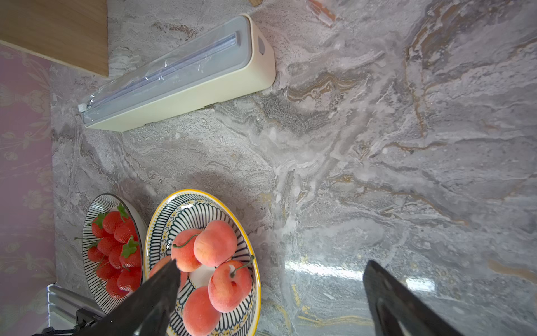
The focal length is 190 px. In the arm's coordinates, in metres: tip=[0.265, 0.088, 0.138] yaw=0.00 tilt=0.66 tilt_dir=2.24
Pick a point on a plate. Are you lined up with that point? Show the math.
Plate: at (187, 210)
Going straight down, the gripper lands at: (320, 218)
Gap right in the picture ≈ -0.197 m
Gap up in the picture ≈ -0.008 m, after correcting for the viewing angle (in raw pixels, the point is above the landing spot)
Picture right, in the arm's axes = (cos(yaw), sin(yaw)) = (cos(0.00), sin(0.00)) = (1.000, 0.000)
Picture up, in the arm's axes = (-sin(yaw), cos(yaw)) = (0.000, 1.000)
Move = gap right × picture right + gap up × picture up = -0.197 × (1.000, 0.000) + (-0.008) × (0.000, 1.000) = (-0.197, -0.008) m
New position = tip + move = (0.265, 0.088) + (-0.197, -0.008) = (0.068, 0.080) m
Length of the move = √((-0.197)² + (-0.008)²) = 0.197 m
Lined up (within 0.02 m)? 0.197 ≥ 0.02, so no
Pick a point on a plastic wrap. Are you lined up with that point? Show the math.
Plastic wrap: at (217, 53)
Going straight down, the gripper lands at: (320, 218)
Gap right in the picture ≈ -0.093 m
Gap up in the picture ≈ 0.164 m
Picture right, in the arm's axes = (cos(yaw), sin(yaw)) = (cos(0.00), sin(0.00)) = (1.000, 0.000)
Picture up, in the arm's axes = (-sin(yaw), cos(yaw)) = (0.000, 1.000)
Move = gap right × picture right + gap up × picture up = -0.093 × (1.000, 0.000) + 0.164 × (0.000, 1.000) = (-0.093, 0.164) m
New position = tip + move = (0.265, 0.088) + (-0.093, 0.164) = (0.172, 0.252) m
Length of the move = √((-0.093)² + 0.164²) = 0.189 m
Lined up (within 0.02 m)? 0.189 ≥ 0.02, so no
